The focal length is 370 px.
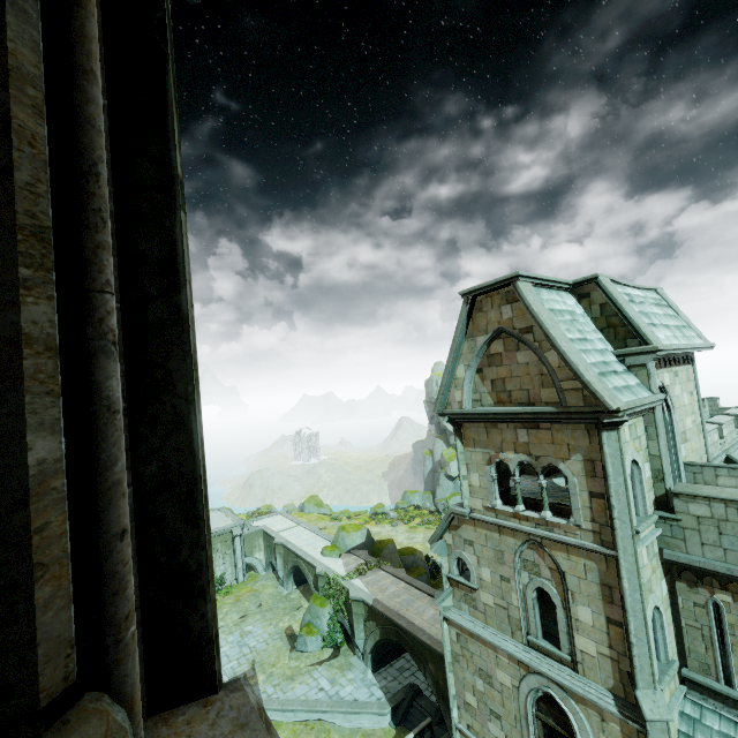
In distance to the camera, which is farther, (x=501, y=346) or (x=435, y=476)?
(x=435, y=476)

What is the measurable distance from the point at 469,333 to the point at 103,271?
13.9m

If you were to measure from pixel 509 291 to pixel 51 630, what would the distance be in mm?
13390

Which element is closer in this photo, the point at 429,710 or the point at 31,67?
the point at 31,67

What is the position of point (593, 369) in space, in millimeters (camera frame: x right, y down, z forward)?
(6558, 17, 10789)

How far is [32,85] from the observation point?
83 centimetres

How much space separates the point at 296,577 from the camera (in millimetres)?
37656

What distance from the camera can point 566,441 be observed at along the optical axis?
38.0 ft

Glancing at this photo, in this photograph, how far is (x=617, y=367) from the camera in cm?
1209

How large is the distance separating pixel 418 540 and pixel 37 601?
164 ft

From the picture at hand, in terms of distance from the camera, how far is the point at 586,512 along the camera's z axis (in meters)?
11.2

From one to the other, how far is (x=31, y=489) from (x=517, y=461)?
45.7 feet

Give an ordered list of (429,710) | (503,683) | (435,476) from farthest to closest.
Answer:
(435,476) > (429,710) > (503,683)

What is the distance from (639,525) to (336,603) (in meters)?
24.4

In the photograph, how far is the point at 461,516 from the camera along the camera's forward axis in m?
14.9

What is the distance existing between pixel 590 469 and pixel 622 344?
15.5 ft

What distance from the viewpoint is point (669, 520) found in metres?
11.4

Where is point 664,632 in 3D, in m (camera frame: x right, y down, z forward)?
(8.99, 8.01, 11.22)

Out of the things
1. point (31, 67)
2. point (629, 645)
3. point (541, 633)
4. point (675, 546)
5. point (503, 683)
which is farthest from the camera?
point (503, 683)

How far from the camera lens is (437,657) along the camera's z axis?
20.0 metres

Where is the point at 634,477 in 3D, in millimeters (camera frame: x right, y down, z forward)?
(8334, 3417, 11570)

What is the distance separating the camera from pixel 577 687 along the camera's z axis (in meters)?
11.4

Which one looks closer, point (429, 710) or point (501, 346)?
point (501, 346)
